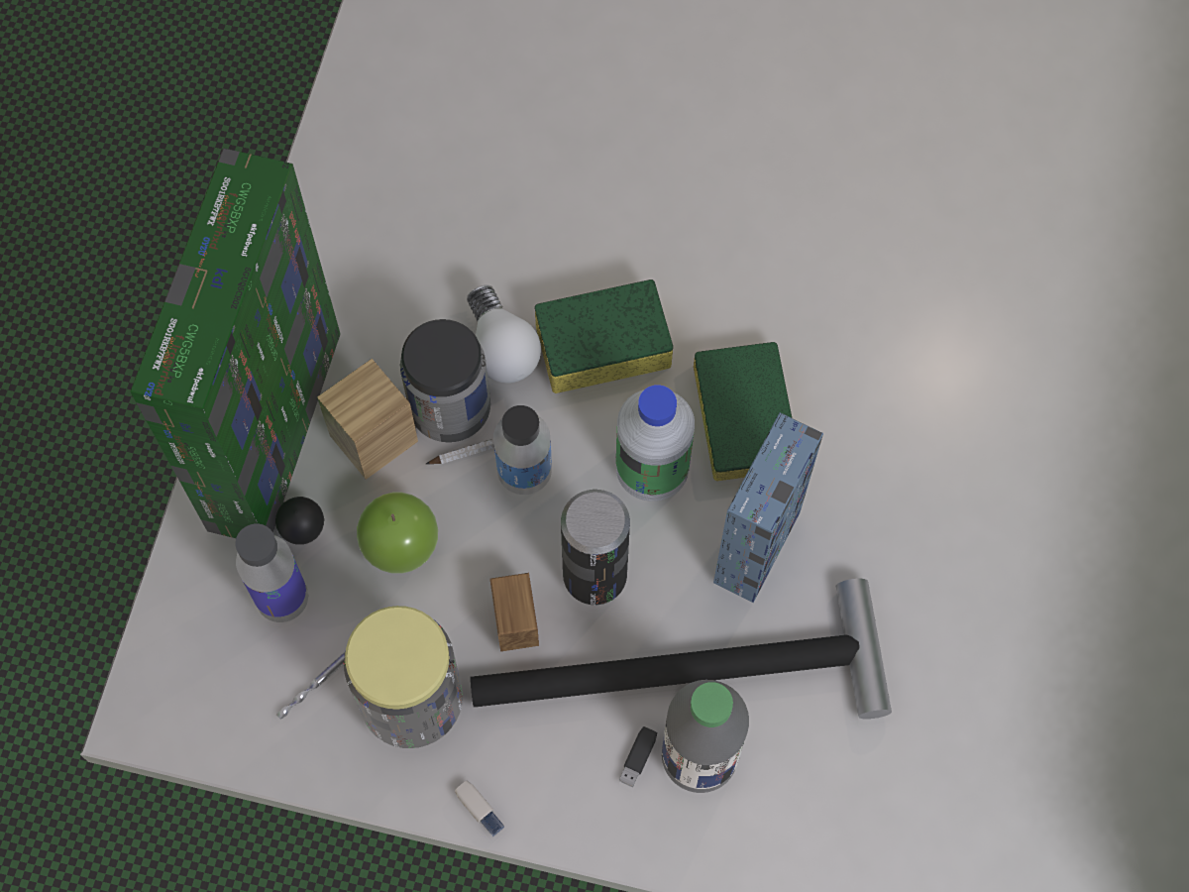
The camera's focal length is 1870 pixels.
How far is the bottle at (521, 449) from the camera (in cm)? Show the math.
Real span ≈ 4.5 cm
Opposite edges: (495, 451), (550, 448)
Span in pixels = √((550 − 495)² + (451 − 448)²) = 55 px
Distance from the camera = focal length × real span ÷ span in pixels = 1870 × 4.5 ÷ 55 = 153.0 cm
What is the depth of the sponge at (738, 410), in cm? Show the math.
Real span ≈ 7.3 cm
Opposite edges: (703, 417), (788, 402)
Span in pixels = √((788 − 703)² + (417 − 402)²) = 86 px
Distance from the camera = focal length × real span ÷ span in pixels = 1870 × 7.3 ÷ 86 = 158.7 cm
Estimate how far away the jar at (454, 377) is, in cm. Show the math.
Real span ≈ 6.8 cm
Opposite edges: (404, 389), (486, 371)
Span in pixels = √((486 − 404)² + (389 − 371)²) = 84 px
Distance from the camera = focal length × real span ÷ span in pixels = 1870 × 6.8 ÷ 84 = 151.4 cm
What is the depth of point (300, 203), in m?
1.42
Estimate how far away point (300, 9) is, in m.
2.60
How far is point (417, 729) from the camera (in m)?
1.44
